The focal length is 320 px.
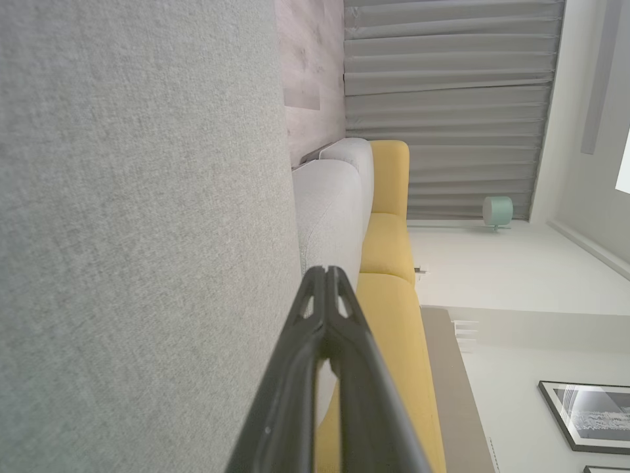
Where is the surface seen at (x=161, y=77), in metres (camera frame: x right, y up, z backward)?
(-0.073, 0.076, -0.156)

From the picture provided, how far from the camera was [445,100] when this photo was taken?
3.290 metres

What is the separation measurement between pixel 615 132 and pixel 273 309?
3.483 meters

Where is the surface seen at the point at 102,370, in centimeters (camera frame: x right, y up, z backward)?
(-8.4, -5.3, -12.4)

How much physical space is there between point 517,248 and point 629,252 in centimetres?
78.0

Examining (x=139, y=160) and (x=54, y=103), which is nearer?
(x=54, y=103)

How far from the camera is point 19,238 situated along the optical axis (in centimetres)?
9.8

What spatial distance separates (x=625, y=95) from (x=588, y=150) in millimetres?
525

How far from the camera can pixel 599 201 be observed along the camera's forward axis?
8.809 feet

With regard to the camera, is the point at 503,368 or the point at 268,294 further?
the point at 503,368

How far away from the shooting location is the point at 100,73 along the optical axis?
0.406 ft

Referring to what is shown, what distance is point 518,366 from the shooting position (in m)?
1.815

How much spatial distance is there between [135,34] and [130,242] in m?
0.090

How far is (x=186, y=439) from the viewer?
17.2 cm

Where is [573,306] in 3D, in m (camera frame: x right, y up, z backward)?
(1.616, -0.436, -1.913)

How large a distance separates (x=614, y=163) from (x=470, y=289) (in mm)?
1747

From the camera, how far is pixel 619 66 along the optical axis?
8.154 ft

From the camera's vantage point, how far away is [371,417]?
5.8cm

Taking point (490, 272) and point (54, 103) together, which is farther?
point (490, 272)

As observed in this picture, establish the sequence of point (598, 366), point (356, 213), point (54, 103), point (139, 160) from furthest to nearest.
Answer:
point (598, 366), point (356, 213), point (139, 160), point (54, 103)

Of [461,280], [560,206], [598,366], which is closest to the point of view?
[598,366]

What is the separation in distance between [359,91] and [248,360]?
360.9 cm

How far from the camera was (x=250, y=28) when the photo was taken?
261 millimetres
